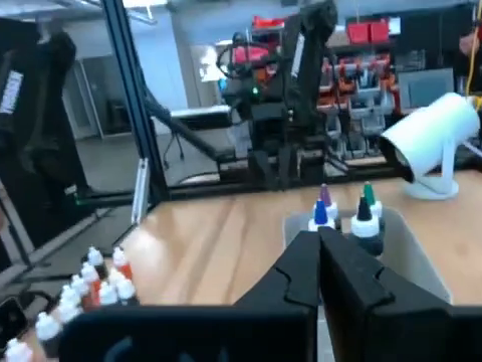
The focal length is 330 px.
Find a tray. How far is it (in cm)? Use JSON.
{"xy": [406, 259], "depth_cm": 35.2}
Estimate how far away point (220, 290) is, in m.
0.415
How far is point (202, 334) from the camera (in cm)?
3.5
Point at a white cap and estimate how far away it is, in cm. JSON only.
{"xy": [48, 327], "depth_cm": 33.0}
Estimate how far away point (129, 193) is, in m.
0.791
